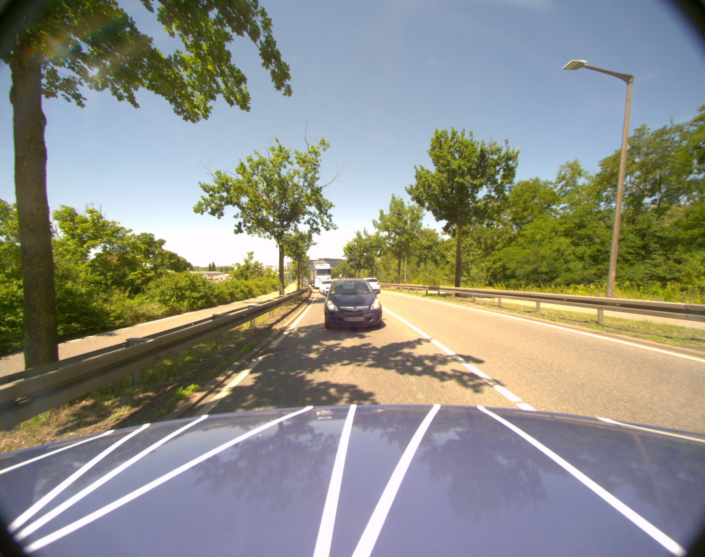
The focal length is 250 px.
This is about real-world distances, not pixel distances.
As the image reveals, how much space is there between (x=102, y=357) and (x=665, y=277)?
2517 centimetres

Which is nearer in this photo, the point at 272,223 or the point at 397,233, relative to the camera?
the point at 272,223

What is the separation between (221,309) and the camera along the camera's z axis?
12.0 meters

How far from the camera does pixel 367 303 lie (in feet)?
24.0

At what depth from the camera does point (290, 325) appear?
8.29m

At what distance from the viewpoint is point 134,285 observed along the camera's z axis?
31.1 ft

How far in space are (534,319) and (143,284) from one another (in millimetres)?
14536

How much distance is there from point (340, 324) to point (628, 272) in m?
20.1

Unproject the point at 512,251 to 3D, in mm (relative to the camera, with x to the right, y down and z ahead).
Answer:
(16186, -3074, 25219)

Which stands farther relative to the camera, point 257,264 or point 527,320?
point 257,264

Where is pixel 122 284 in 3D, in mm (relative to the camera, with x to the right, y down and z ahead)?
(-8595, 113, 9208)

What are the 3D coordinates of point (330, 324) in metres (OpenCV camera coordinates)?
(-0.64, 1.16, 6.72)

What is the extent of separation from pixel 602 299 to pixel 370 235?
29.3m

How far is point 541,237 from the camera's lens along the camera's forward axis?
67.1 ft

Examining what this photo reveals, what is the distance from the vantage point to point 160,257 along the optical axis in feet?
54.9

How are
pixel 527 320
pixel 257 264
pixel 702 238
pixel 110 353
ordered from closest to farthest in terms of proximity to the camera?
pixel 110 353, pixel 527 320, pixel 702 238, pixel 257 264

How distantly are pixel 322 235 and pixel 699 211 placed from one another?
20.3 m

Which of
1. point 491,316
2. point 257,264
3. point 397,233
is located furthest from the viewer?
point 257,264

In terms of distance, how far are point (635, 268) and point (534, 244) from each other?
6219 mm

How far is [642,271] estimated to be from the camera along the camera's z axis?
15189 mm

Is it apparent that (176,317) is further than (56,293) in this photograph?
Yes

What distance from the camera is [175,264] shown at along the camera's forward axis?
17.2 m

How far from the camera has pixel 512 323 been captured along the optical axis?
26.0ft
